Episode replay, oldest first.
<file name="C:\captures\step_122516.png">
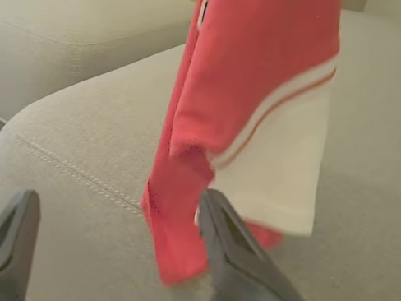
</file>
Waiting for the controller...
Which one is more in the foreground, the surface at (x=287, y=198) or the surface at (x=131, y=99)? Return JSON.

{"result": "surface at (x=287, y=198)"}

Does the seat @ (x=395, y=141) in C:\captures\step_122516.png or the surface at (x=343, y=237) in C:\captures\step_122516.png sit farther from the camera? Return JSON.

{"result": "seat @ (x=395, y=141) in C:\\captures\\step_122516.png"}

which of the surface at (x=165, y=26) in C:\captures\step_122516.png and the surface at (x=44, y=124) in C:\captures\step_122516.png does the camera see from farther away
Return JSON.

{"result": "surface at (x=165, y=26) in C:\\captures\\step_122516.png"}

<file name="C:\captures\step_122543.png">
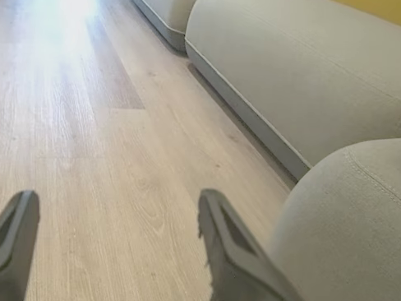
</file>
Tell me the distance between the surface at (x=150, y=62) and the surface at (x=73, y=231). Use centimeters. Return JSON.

{"result_cm": 111.6}

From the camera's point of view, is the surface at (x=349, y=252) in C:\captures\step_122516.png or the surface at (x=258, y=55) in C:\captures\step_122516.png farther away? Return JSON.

{"result": "surface at (x=349, y=252) in C:\\captures\\step_122516.png"}

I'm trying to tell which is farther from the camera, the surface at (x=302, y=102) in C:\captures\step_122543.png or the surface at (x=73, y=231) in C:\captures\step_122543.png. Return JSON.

{"result": "surface at (x=302, y=102) in C:\\captures\\step_122543.png"}

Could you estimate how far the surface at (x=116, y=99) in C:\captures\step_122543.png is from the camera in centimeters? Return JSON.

{"result_cm": 137.3}

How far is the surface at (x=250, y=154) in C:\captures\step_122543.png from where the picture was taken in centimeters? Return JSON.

{"result_cm": 123.4}

